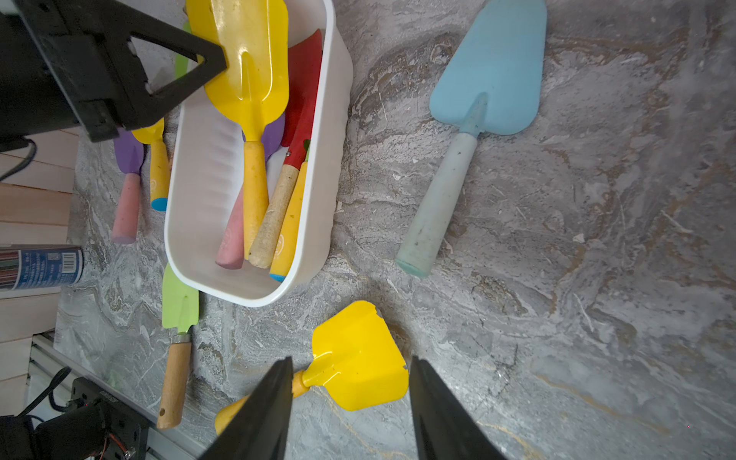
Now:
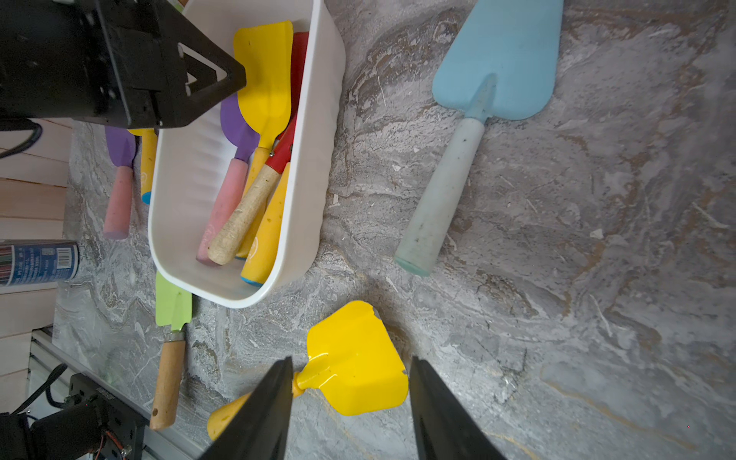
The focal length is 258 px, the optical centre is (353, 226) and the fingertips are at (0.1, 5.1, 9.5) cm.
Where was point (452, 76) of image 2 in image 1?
[448, 93]
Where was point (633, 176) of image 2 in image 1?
[610, 187]
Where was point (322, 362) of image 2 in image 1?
[326, 361]
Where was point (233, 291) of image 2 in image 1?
[248, 291]
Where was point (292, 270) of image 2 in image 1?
[307, 270]
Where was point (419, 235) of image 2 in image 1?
[418, 239]
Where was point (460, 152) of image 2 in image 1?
[455, 163]
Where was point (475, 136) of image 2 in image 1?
[468, 149]
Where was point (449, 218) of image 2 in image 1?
[446, 224]
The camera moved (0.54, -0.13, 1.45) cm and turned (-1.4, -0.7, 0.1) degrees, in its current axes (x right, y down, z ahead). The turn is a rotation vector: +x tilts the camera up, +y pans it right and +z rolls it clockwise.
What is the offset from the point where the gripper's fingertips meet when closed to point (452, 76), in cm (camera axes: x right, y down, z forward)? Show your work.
Match in image 1: (448, 93)
Lens distortion: small
Without the rotation = (448, 93) rotated by (1.4, 0.7, -0.1) degrees = (453, 84)
Shift in y = 84 - 76 = 8 px, too small to triangulate
Depth by eye ≈ 18.6 cm
Right of the camera ≈ 7.2 cm
Down from the camera ≈ -10.2 cm
Offset = (right, down, depth) - fingertips = (7.2, -10.2, 18.6) - (0.1, 5.1, 9.5) = (7.1, -15.3, 9.1) cm
Is that point where the fingertips would close? no
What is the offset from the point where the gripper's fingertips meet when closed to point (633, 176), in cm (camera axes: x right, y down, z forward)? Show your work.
Match in image 1: (610, 187)
Lens distortion: small
Without the rotation = (610, 187) rotated by (1.4, 0.7, -0.1) degrees = (617, 180)
Shift in x = 617 - 633 = -16 px
Pixels from centre = 617 - 353 = 264 px
Depth = (focal length × move right - pixels from centre × move ahead) / shift = (258 × 0.54 - 264 × 1.45) / (-16) = (139.32 - 382.8) / (-16) = -243.48 / (-16) = 15.2 cm
Right of the camera ≈ 16.6 cm
Down from the camera ≈ -2.7 cm
Offset = (right, down, depth) - fingertips = (16.6, -2.7, 15.2) - (0.1, 5.1, 9.5) = (16.5, -7.8, 5.7) cm
Is that point where the fingertips would close? no
